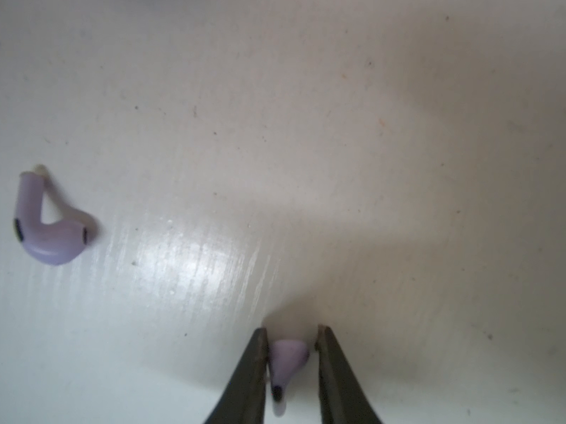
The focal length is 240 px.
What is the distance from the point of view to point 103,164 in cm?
8.8

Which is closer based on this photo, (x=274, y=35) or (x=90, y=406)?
(x=274, y=35)

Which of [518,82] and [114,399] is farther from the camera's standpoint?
[114,399]

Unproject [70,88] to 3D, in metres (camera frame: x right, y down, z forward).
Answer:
(-0.074, -0.040, 0.085)

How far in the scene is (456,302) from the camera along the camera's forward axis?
9.4 centimetres

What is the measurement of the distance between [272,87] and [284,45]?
14mm

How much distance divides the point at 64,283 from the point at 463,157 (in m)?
0.16

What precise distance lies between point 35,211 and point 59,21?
0.198 feet

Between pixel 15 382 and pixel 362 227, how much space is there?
152 millimetres

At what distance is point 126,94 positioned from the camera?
8.4cm

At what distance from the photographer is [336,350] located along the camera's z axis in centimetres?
7.9

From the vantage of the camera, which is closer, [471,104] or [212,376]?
[471,104]

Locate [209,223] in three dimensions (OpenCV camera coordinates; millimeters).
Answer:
(-27, 4, 91)

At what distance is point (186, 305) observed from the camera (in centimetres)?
9.7

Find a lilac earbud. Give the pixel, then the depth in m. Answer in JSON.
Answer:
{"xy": [288, 361], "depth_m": 0.095}

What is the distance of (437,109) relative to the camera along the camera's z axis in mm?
83

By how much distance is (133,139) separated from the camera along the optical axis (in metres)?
0.09

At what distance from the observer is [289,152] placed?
8.6 centimetres
